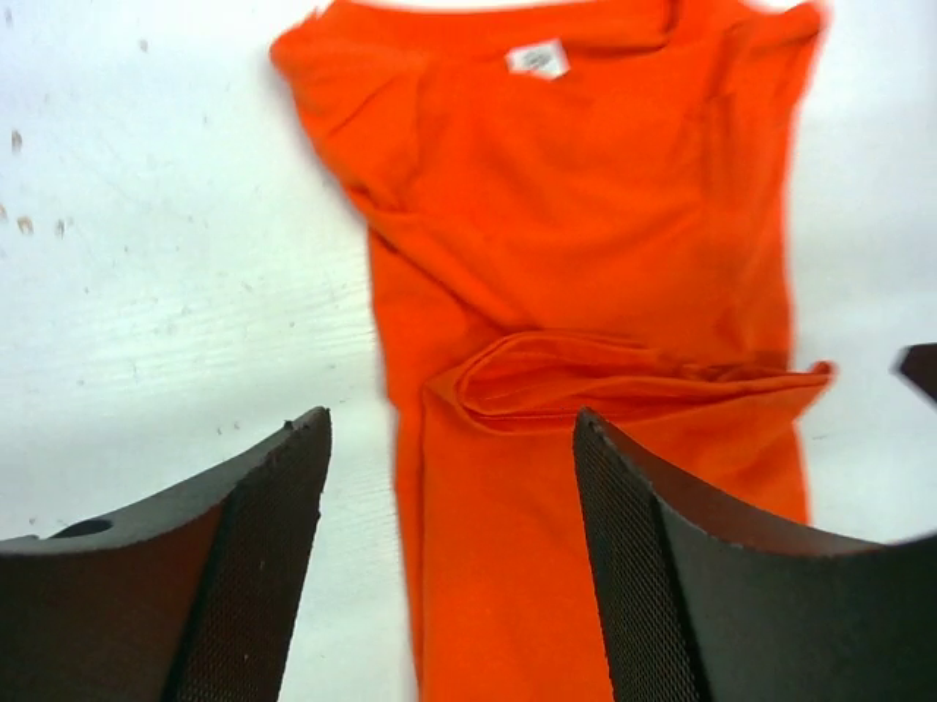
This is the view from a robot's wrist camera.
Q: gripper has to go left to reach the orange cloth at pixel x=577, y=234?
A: nope
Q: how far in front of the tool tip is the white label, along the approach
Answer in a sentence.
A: It's 226 millimeters.
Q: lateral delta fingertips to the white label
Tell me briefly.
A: Close to 43 millimeters to the right.
